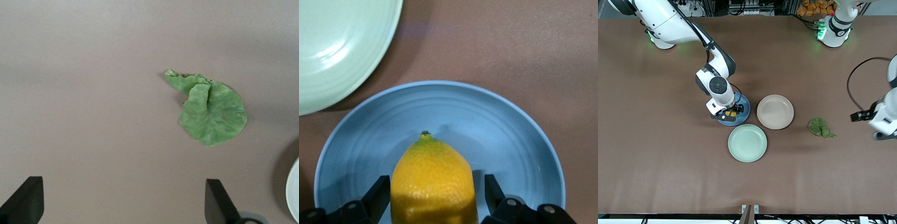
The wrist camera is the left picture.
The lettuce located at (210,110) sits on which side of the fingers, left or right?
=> Right, no doubt.
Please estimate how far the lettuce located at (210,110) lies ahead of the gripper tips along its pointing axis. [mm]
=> Roughly 278 millimeters ahead of the tips.
